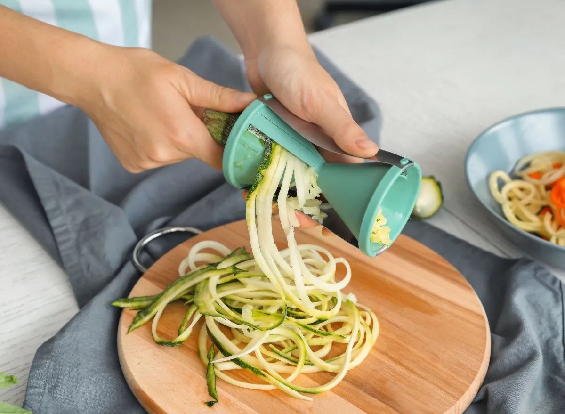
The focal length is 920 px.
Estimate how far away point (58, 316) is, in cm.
67.9
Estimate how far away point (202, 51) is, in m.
0.89
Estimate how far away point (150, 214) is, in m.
0.78
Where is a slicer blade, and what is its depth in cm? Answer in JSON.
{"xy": [324, 138], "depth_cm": 61.2}
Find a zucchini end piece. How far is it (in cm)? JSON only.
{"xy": [428, 199], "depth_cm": 75.7}
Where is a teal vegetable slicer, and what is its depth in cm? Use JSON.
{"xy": [333, 179], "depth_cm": 59.1}
